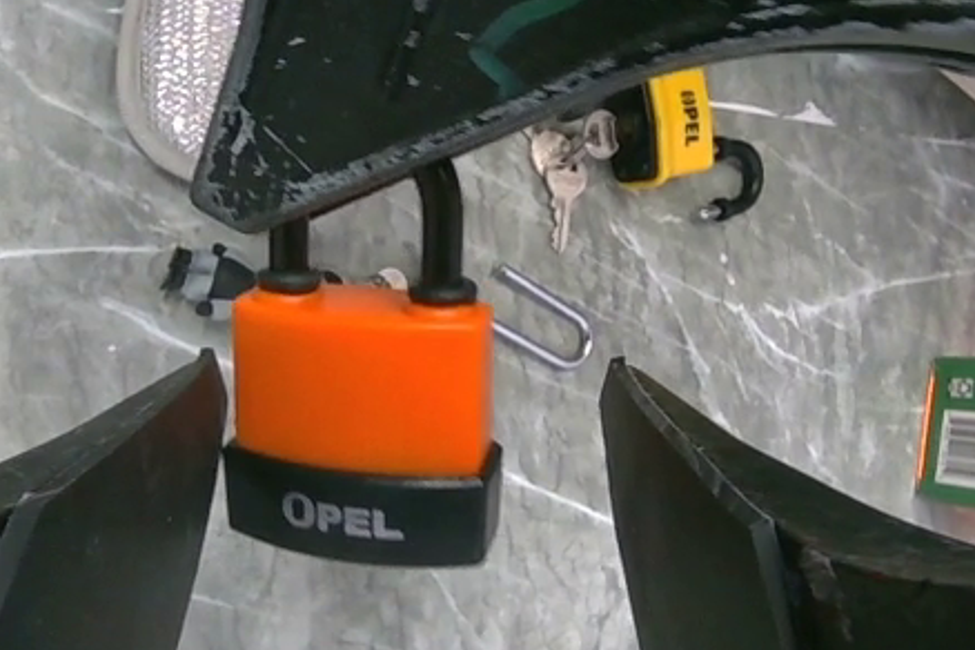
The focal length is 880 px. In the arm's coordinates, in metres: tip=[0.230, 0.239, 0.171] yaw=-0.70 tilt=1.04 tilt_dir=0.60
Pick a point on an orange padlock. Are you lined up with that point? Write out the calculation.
Orange padlock: pixel (361, 457)
Going straight down, the gripper lands at: (407, 388)
Gap right in the picture ≈ -0.011 m
Gap up in the picture ≈ -0.010 m
Picture right, in the arm's axes = (cos(yaw), sin(yaw)) = (cos(-0.70), sin(-0.70)) = (0.765, -0.644)
Picture up, in the arm's axes = (-sin(yaw), cos(yaw)) = (0.644, 0.765)
Move = gap right × picture right + gap up × picture up = -0.011 × (0.765, -0.644) + (-0.010) × (0.644, 0.765) = (-0.015, -0.001) m
Target = tip + move = (0.230, 0.239) + (-0.015, -0.001) = (0.215, 0.238) m
Length of the move = √((-0.015)² + (-0.001)²) = 0.015 m
Lined up (within 0.02 m)? 0.015 < 0.02, so yes
